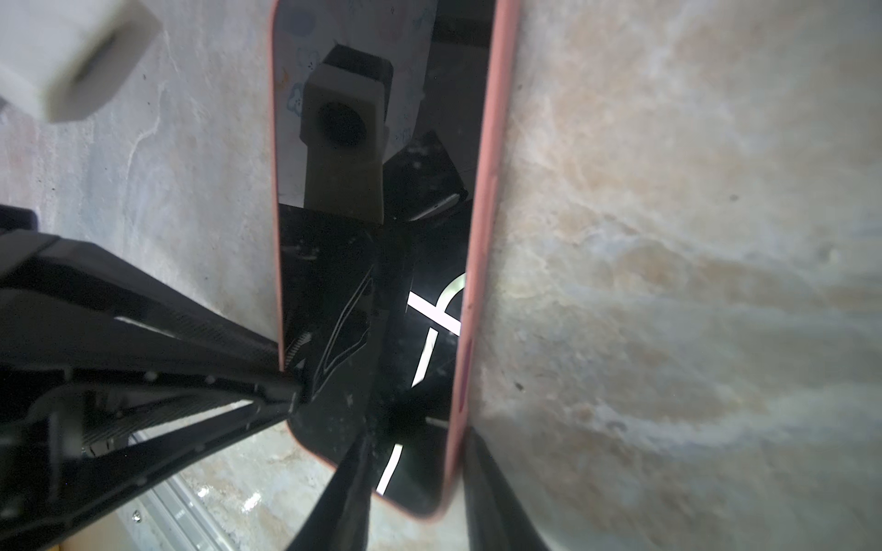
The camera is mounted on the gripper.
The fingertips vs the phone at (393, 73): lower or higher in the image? Lower.
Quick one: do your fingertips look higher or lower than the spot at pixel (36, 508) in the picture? Higher.
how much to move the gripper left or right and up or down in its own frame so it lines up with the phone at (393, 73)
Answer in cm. Left: 0.5cm, up: 9.5cm.
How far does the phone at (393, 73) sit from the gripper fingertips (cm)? 10.1cm.
